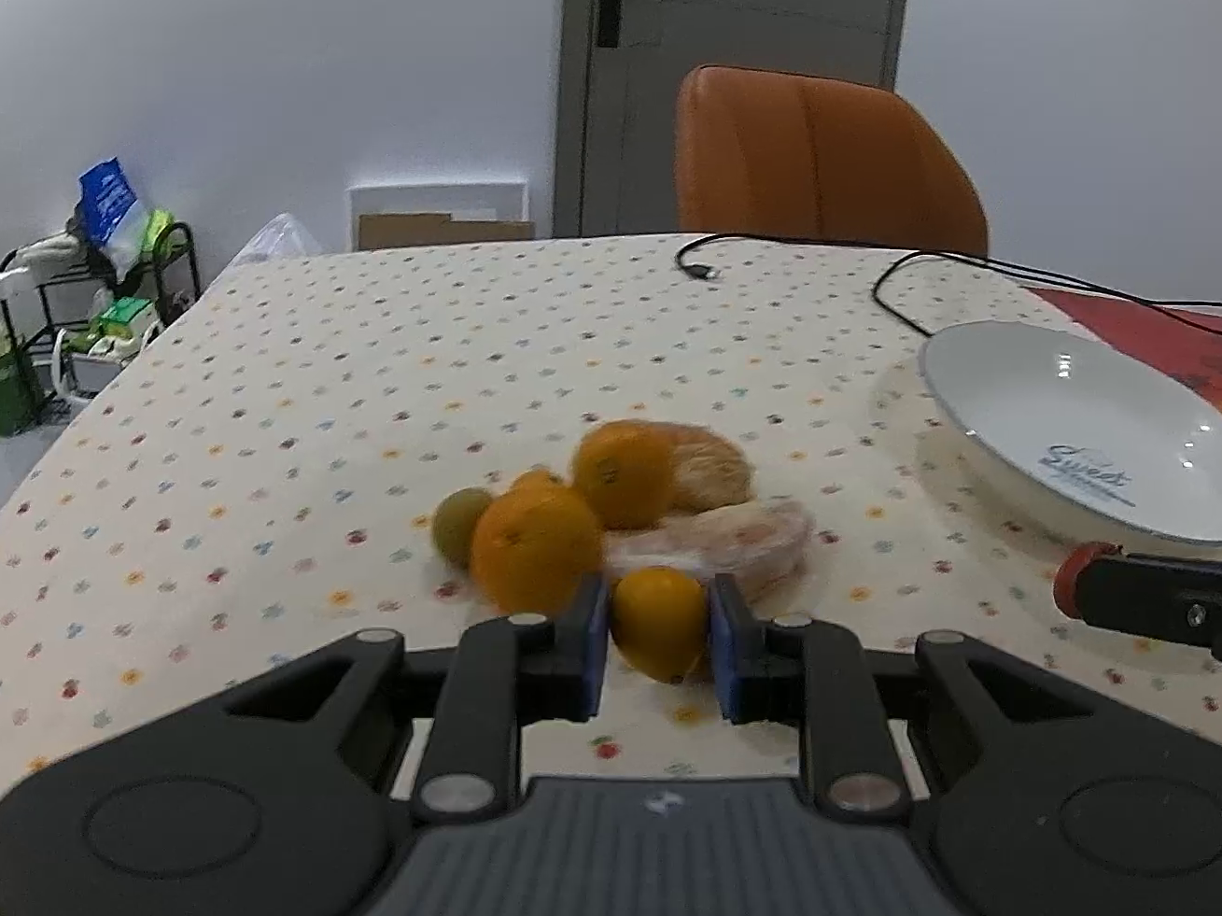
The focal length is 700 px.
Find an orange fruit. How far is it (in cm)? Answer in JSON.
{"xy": [538, 537], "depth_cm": 20.1}
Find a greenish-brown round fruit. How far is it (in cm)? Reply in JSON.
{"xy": [455, 520], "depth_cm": 22.6}
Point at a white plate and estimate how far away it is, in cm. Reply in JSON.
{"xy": [1098, 428], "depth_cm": 34.8}
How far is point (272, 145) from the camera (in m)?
1.462
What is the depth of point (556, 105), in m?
1.569
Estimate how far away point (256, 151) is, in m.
1.459
